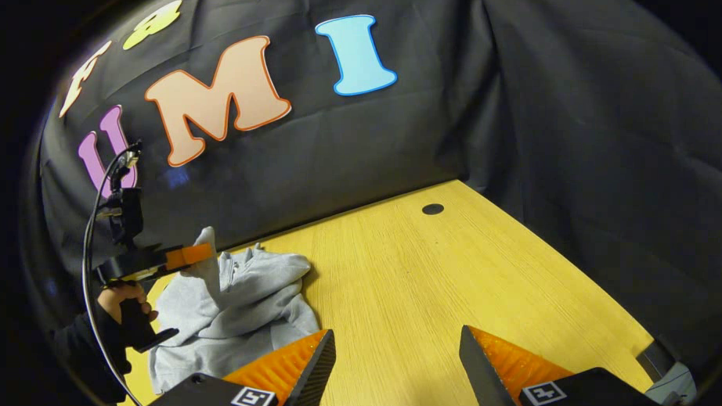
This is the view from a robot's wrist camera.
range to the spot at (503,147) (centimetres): 71.0
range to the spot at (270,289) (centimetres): 40.9
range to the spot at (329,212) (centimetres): 72.6
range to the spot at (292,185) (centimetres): 67.6
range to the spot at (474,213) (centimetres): 53.5
